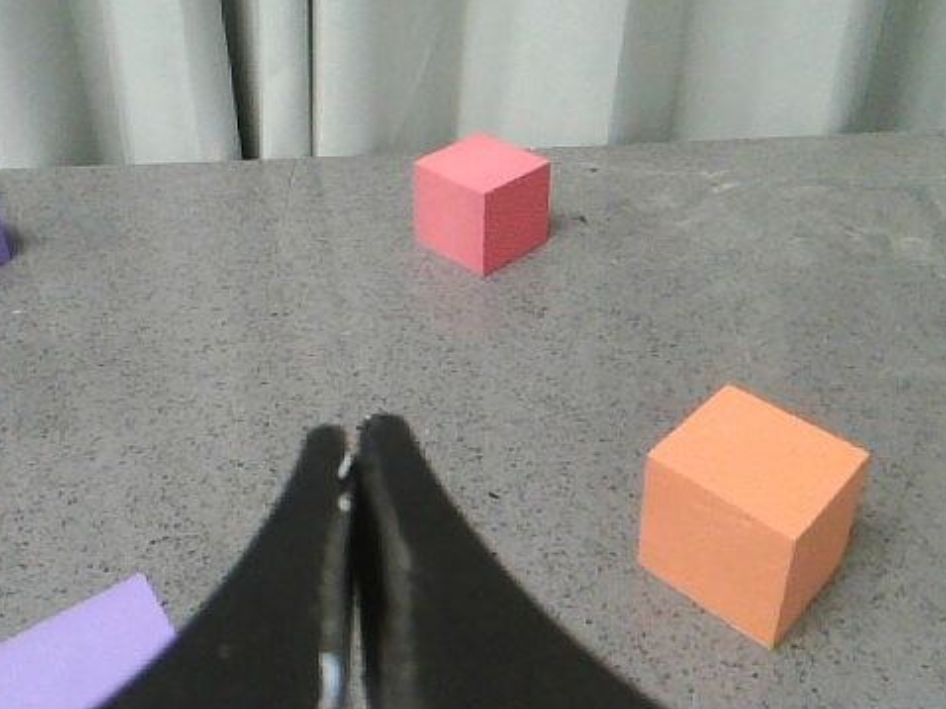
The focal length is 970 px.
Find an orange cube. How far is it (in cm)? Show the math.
Location: (749, 500)
Opposite edges: (648, 464), (839, 560)
Span in the image = √((839 − 648)² + (560 − 464)²) = 214 px
Physical span ≈ 8.7 cm
Depth = focal length × physical span / span in the image = 970 × 8.7 / 214 = 39.4 cm
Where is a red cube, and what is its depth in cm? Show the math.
Location: (481, 191)
Opposite edges: (416, 204), (547, 204)
Span in the image = 547 − 416 = 131 px
Physical span ≈ 8.2 cm
Depth = focal length × physical span / span in the image = 970 × 8.2 / 131 = 60.7 cm
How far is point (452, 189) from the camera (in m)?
0.596
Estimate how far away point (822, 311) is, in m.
0.556
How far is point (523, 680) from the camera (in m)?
0.066
